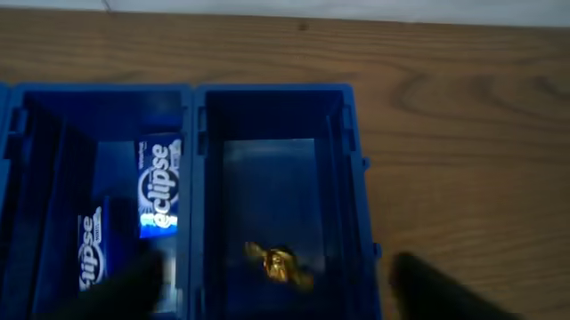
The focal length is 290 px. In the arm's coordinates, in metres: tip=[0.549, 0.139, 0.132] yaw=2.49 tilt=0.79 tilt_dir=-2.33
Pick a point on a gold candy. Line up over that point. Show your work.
Gold candy: pixel (280, 264)
Spot straight below the gripper: (266, 249)
Gap right in the image: about 0.011 m
Gap up in the image: about -0.009 m
Image right, in the arm's axes = (cos(yaw), sin(yaw)) = (cos(2.49), sin(2.49)) = (-0.795, 0.606)
Image up, in the arm's axes = (-sin(yaw), cos(yaw)) = (-0.606, -0.795)
Move = gap right * image right + gap up * image up = 0.011 * (-0.795, 0.606) + (-0.009) * (-0.606, -0.795) = (-0.003, 0.014) m
New position = tip + move = (0.549, 0.139) + (-0.003, 0.014) = (0.546, 0.153) m
Length of the move = sqrt((-0.003)^2 + 0.014^2) = 0.014 m
Lined up to begin with (within 0.02 m)? 0.014 < 0.02, so yes
